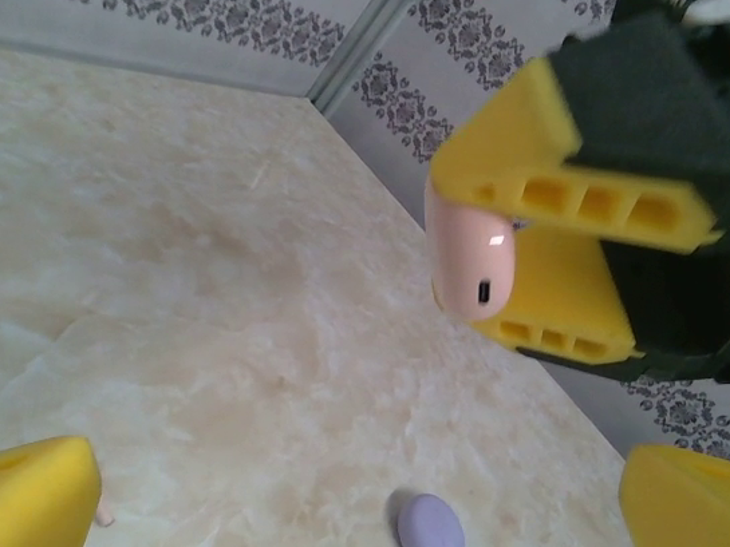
What depth would a depth sensor at the camera report for the purple disc @ (x=429, y=532)? A rough figure will do. Spell it out.
thirteen inches
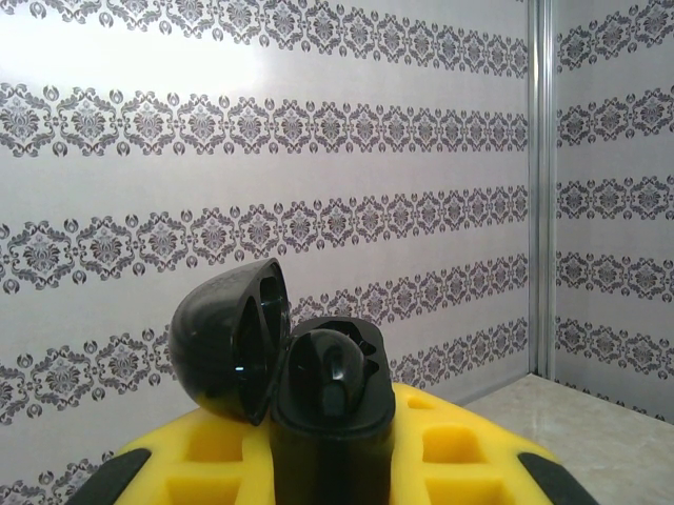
What depth would a depth sensor at the camera report for the point at (x=629, y=349)? A rough figure will do. Spell it out.
twenty-eight inches
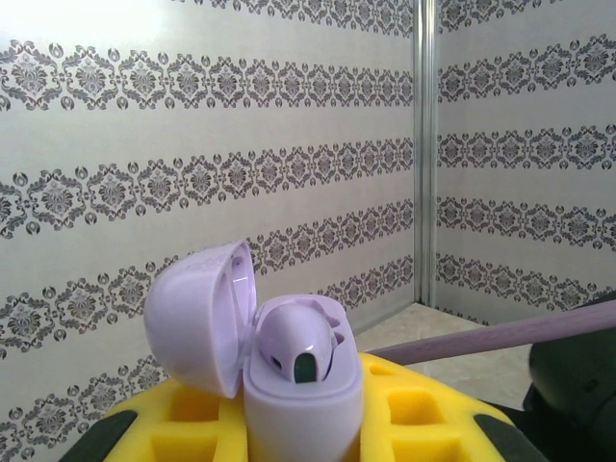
What depth would a depth sensor at the camera report for the open charging case @ (x=303, y=405)? A rough figure will do. Spell it out.
two inches
